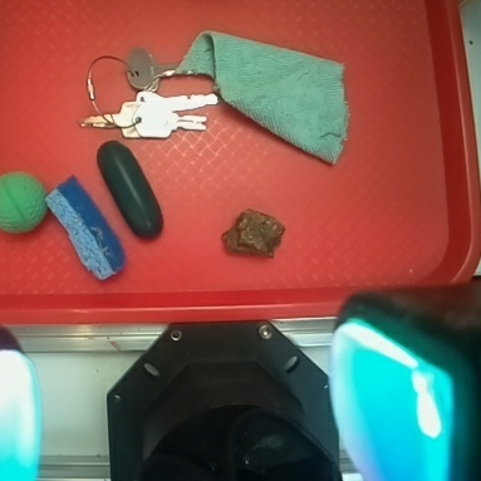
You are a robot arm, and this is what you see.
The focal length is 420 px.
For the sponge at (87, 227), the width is 0.025 meters.
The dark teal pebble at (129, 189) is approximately 0.025 meters in width.
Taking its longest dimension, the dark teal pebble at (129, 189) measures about 0.071 meters.
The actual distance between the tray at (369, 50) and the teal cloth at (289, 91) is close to 0.075 meters.
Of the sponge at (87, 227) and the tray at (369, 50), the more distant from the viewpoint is the tray.
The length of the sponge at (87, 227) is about 0.066 meters.
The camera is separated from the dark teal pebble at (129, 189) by 0.271 meters.
